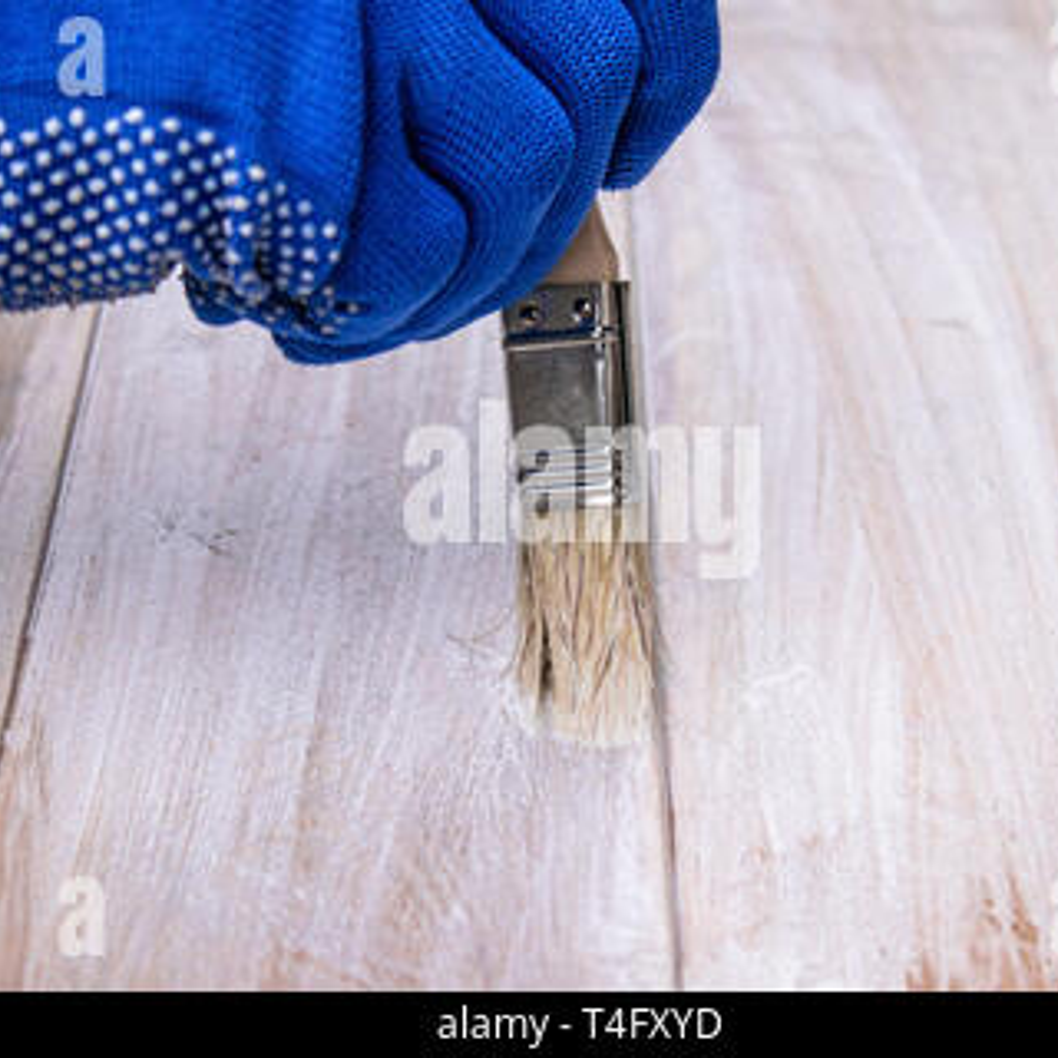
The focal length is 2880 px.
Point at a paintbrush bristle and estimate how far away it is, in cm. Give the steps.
Location: (586, 629)
Endpoints: (576, 514), (600, 745)
Apparent size = √((600 - 576)² + (745 - 514)²) = 232 px
Real size ≈ 4.3 cm
Distance = focal length × real size / apparent size = 2880 × 4.3 / 232 = 53.4 cm
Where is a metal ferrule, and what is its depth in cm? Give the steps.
Location: (573, 398)
Endpoints: (567, 285), (580, 507)
Apparent size = √((580 - 567)² + (507 - 285)²) = 222 px
Real size ≈ 4.1 cm
Distance = focal length × real size / apparent size = 2880 × 4.1 / 222 = 53.2 cm
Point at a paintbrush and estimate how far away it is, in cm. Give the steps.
Location: (583, 504)
Endpoints: (583, 226), (590, 742)
Apparent size = √((590 - 583)² + (742 - 226)²) = 516 px
Real size ≈ 9.4 cm
Distance = focal length × real size / apparent size = 2880 × 9.4 / 516 = 52.5 cm
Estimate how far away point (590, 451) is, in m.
0.531
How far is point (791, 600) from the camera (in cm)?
54.0
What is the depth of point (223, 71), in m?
0.448
